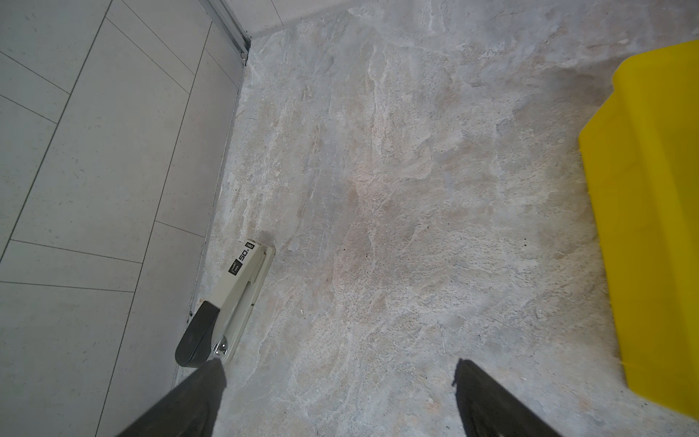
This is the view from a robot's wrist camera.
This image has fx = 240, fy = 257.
**Question:** Find the distance between the point at 170,19 and the camera. Round it.
**Answer:** 37 centimetres

**Question:** Find the distance between the point at 212,109 and the camera. Round it.
**Answer:** 44 centimetres

**Question:** Find the distance between the point at 385,302 and the camera. Round it.
**Answer:** 26 centimetres

